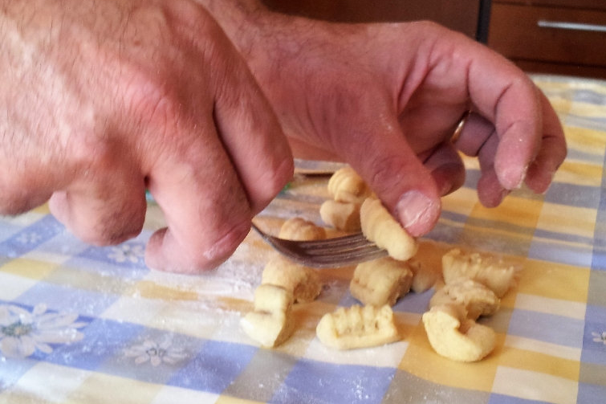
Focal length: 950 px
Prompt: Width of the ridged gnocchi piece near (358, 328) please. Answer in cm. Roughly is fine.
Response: 2 centimeters

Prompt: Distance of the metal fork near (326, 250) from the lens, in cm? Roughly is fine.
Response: 46 centimeters

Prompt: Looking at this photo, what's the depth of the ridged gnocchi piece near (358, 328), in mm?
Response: 447 millimeters

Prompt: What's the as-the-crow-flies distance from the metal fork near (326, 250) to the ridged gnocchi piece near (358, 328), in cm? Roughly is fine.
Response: 4 centimeters

